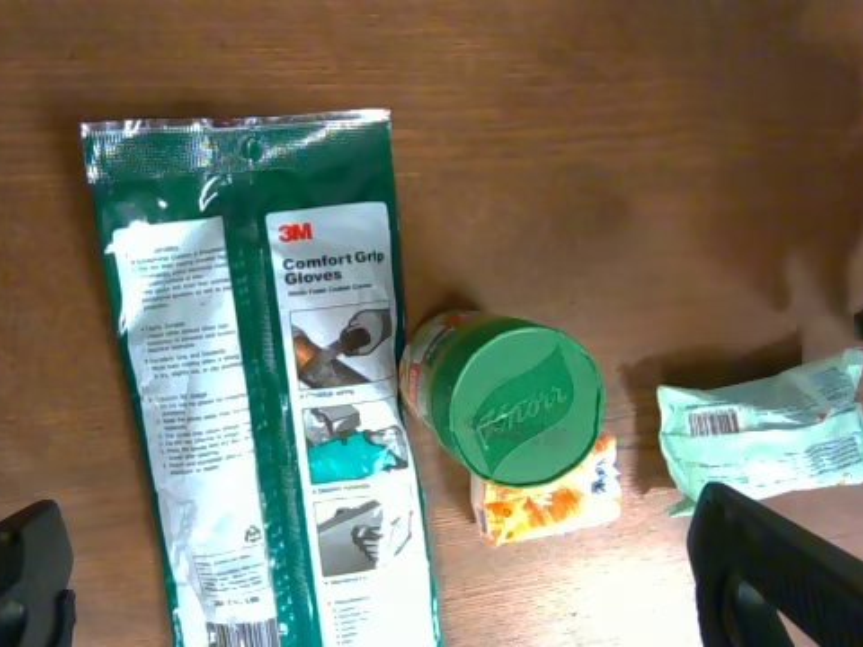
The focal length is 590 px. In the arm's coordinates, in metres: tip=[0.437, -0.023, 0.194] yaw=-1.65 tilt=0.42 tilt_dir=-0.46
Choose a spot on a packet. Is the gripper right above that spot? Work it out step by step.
Packet: pixel (247, 205)
Going straight down, the gripper lands at: (299, 368)
Gap right in the image ≈ -0.025 m
Gap up in the image ≈ 0.076 m
Image right, in the arm's axes = (cos(yaw), sin(yaw)) = (cos(-1.65), sin(-1.65)) = (-0.079, -0.997)
Image up, in the arm's axes = (-sin(yaw), cos(yaw)) = (0.997, -0.079)
Move = gap right × image right + gap up × image up = -0.025 × (-0.079, -0.997) + 0.076 × (0.997, -0.079) = (0.078, 0.019) m
Target = tip + move = (0.437, -0.023) + (0.078, 0.019) = (0.515, -0.004) m
Distance to move = √(0.078² + 0.019²) = 0.080 m
Lined up (within 0.02 m)? 0.080 ≥ 0.02, so no
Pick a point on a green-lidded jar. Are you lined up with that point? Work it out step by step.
Green-lidded jar: pixel (502, 387)
Going straight down, the gripper lands at: (299, 368)
Gap right in the image ≈ 0.074 m
Gap up in the image ≈ 0.001 m
Image right, in the arm's axes = (cos(yaw), sin(yaw)) = (cos(-1.65), sin(-1.65)) = (-0.079, -0.997)
Image up, in the arm's axes = (-sin(yaw), cos(yaw)) = (0.997, -0.079)
Move = gap right × image right + gap up × image up = 0.074 × (-0.079, -0.997) + 0.001 × (0.997, -0.079) = (-0.005, -0.074) m
Target = tip + move = (0.437, -0.023) + (-0.005, -0.074) = (0.432, -0.097) m
Distance to move = √((-0.005)² + (-0.074)²) = 0.074 m
Lined up (within 0.02 m)? 0.074 ≥ 0.02, so no
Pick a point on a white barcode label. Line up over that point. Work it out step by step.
White barcode label: pixel (711, 423)
Going straight down, the gripper lands at: (299, 368)
Gap right in the image ≈ 0.214 m
Gap up in the image ≈ -0.031 m
Image right, in the arm's axes = (cos(yaw), sin(yaw)) = (cos(-1.65), sin(-1.65)) = (-0.079, -0.997)
Image up, in the arm's axes = (-sin(yaw), cos(yaw)) = (0.997, -0.079)
Move = gap right × image right + gap up × image up = 0.214 × (-0.079, -0.997) + (-0.031) × (0.997, -0.079) = (-0.048, -0.211) m
Target = tip + move = (0.437, -0.023) + (-0.048, -0.211) = (0.389, -0.234) m
Distance to move = √((-0.048)² + (-0.211)²) = 0.216 m
Lined up before the move (within 0.02 m)? 0.216 ≥ 0.02, so no
